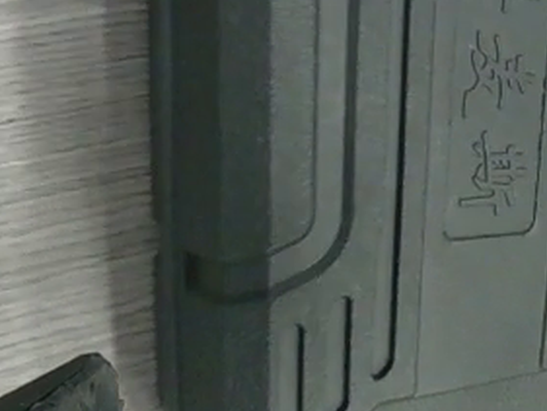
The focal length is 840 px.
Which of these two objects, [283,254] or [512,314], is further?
[512,314]

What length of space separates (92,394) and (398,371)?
0.086 meters

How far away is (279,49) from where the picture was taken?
176mm

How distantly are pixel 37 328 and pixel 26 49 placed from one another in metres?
0.071

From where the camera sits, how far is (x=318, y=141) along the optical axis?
0.182 metres

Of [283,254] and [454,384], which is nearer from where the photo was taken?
[283,254]

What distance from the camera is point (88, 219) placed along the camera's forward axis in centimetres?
23.1

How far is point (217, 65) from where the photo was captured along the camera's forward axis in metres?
0.178

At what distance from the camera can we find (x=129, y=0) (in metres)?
0.227

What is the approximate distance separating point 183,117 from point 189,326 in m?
0.047

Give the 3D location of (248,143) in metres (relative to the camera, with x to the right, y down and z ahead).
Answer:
(-0.005, -0.013, 0.178)

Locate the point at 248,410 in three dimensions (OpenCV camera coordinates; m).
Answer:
(-0.005, 0.046, 0.187)

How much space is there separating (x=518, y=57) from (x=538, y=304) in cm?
6.4

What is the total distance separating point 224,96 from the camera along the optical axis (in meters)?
0.178

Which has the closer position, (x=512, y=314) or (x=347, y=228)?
(x=347, y=228)

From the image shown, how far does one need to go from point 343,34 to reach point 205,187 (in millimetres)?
44

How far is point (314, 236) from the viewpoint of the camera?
0.609 feet

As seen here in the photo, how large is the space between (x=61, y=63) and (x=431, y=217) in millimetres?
101

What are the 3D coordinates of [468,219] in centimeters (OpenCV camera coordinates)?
(4.8, 0.3, 20.2)

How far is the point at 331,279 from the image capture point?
0.612ft

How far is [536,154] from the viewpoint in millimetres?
208
